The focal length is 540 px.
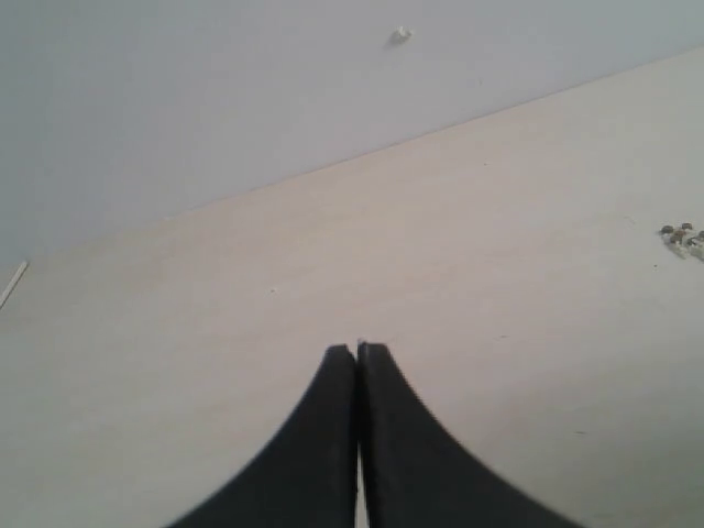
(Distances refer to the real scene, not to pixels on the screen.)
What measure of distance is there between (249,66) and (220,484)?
1.383ft

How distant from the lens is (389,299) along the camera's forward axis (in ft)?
1.445

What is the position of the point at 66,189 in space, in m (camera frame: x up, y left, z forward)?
(0.058, 0.328, 0.633)

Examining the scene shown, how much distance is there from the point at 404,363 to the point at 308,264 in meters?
0.167

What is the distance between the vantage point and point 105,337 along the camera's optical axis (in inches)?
19.99

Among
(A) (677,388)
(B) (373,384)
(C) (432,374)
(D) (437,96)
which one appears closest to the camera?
(B) (373,384)

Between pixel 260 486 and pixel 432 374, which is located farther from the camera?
pixel 432 374

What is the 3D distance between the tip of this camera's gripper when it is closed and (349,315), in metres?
0.320

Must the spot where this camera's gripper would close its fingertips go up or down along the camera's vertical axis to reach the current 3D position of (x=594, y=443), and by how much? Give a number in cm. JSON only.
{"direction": "down", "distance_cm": 8.0}

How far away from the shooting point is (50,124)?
0.586 m

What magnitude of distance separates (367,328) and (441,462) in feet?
1.147

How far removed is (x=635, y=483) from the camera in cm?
27.6

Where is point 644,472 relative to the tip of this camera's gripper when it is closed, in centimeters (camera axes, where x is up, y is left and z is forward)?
(-8.7, -14.8, 16.0)

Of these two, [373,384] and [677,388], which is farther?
[677,388]

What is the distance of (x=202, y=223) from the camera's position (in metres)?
0.644

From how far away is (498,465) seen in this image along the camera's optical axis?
0.992 feet

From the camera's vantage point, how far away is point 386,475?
69mm

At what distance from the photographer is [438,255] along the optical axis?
472 mm

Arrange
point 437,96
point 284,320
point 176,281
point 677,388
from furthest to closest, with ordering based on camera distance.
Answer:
point 437,96 > point 176,281 > point 284,320 > point 677,388

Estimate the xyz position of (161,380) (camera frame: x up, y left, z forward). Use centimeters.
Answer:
(-11.3, 15.2, 43.8)

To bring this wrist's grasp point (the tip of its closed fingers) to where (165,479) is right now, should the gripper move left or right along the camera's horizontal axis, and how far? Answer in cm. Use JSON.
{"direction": "left", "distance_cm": 12.2}

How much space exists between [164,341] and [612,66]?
23.75 inches

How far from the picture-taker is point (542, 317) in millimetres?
382

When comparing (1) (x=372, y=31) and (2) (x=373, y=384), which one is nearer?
(2) (x=373, y=384)

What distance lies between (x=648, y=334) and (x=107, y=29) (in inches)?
21.38

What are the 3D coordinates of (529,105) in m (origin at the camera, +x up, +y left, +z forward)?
(0.166, -0.222, 0.674)

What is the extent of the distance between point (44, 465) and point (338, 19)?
484 millimetres
